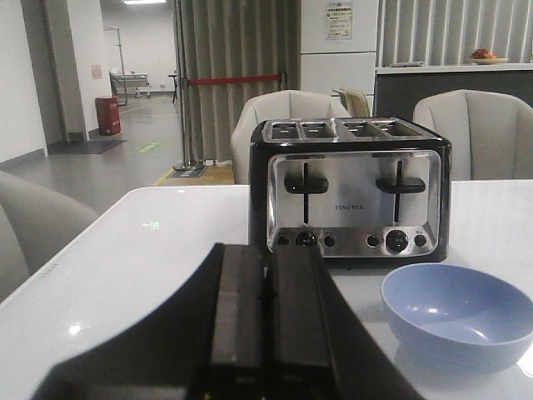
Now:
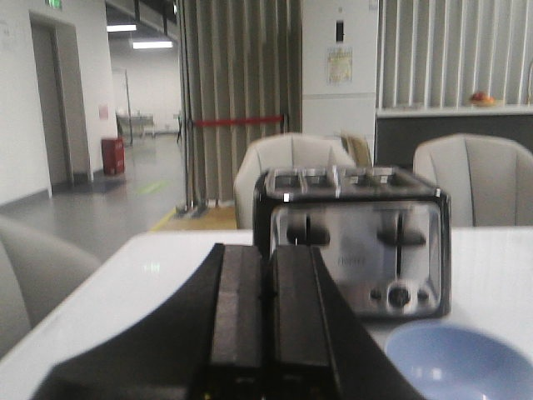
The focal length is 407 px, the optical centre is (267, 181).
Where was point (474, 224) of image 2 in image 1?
[472, 176]
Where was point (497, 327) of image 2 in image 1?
[493, 271]
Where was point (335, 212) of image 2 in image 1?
[333, 161]
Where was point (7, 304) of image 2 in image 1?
[7, 255]
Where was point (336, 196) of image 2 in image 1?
[335, 142]
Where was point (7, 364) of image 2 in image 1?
[8, 310]
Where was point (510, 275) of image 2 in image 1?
[506, 223]
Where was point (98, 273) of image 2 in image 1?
[97, 225]
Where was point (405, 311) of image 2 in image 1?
[403, 255]
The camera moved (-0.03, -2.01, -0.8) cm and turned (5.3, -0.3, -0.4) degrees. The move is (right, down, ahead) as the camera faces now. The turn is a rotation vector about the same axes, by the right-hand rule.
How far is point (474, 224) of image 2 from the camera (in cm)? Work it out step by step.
Match in image 1: (472, 176)
Lens distortion: small
Without the rotation = (472, 176) rotated by (-5.3, 0.3, 0.4) degrees = (475, 215)
Parallax in y = 215 - 224 = -9 px, too small to triangulate
Depth by eye ≈ 140.1 cm
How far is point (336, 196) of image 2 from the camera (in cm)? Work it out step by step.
Match in image 1: (335, 142)
Lens distortion: small
Without the rotation = (335, 142) rotated by (-5.3, 0.3, 0.4) degrees = (337, 180)
Parallax in y = 180 - 196 = -16 px
Pixels from centre = 180 - 181 = -1 px
Depth = (focal length × move down - pixels from centre × move ahead) / parallax = (407 × (-2.01) - (-1) × (-0.8)) / (-16) = (-818.07 - 0.8) / (-16) = -818.87 / (-16) = 51.2 cm
